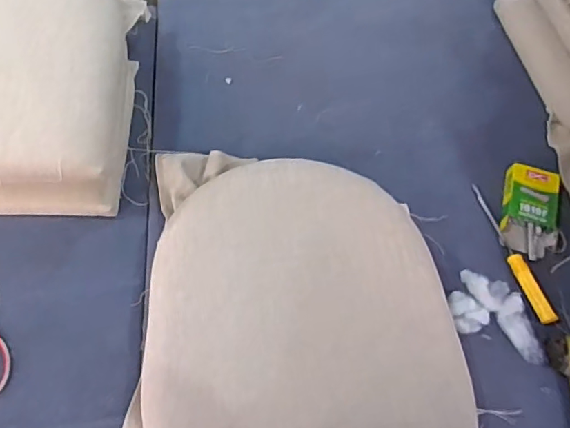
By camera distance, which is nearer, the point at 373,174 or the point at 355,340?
the point at 355,340

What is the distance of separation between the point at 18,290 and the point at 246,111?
0.548 meters

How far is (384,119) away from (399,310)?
396 millimetres

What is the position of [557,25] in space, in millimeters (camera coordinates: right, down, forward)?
(518, -366, 1016)

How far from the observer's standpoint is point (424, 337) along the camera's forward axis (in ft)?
2.525

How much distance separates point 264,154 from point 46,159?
41.1 centimetres

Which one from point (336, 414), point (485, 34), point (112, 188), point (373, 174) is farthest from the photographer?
point (485, 34)

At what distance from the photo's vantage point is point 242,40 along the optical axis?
3.504ft

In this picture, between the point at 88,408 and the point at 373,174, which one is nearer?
the point at 88,408

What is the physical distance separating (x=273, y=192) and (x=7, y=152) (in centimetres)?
43.7

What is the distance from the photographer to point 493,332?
33.29 inches

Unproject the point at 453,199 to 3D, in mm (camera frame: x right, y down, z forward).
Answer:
(295, -30, 943)

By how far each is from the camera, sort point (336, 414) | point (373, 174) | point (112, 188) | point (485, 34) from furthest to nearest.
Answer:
1. point (485, 34)
2. point (373, 174)
3. point (112, 188)
4. point (336, 414)

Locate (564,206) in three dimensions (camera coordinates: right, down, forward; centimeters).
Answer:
(48.4, -1.9, 95.8)

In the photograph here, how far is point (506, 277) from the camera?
2.877 ft

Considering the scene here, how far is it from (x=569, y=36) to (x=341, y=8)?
0.457 meters

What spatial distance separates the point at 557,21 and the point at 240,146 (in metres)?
0.659

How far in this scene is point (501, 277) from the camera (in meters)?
0.877

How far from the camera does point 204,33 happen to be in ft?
3.562

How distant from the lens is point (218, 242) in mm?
792

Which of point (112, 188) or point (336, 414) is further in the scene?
point (112, 188)

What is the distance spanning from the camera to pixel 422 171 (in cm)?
96.8

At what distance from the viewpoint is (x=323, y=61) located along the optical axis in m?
1.039
